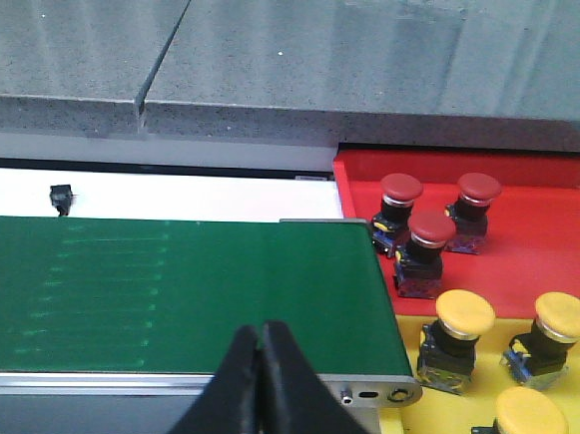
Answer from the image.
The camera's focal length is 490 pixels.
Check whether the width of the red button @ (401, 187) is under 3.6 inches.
Yes.
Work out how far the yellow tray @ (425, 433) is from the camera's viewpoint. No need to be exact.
14 inches, roughly.
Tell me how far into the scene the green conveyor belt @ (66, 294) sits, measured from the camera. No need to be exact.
The green conveyor belt @ (66, 294) sits about 13 inches away.
